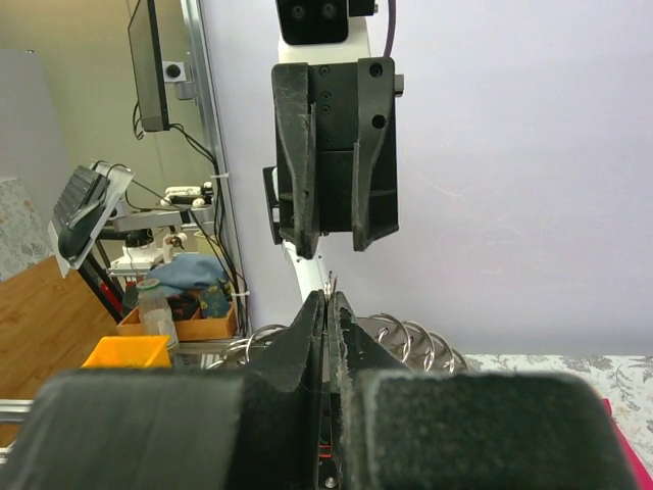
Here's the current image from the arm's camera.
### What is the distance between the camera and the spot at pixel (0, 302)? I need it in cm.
180.1

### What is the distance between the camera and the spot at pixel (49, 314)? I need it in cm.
202.5

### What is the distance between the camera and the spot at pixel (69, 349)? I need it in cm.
207.8

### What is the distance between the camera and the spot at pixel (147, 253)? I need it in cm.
139.0

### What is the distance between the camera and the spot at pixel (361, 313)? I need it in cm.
88.5

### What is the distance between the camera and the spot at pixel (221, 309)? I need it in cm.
96.0

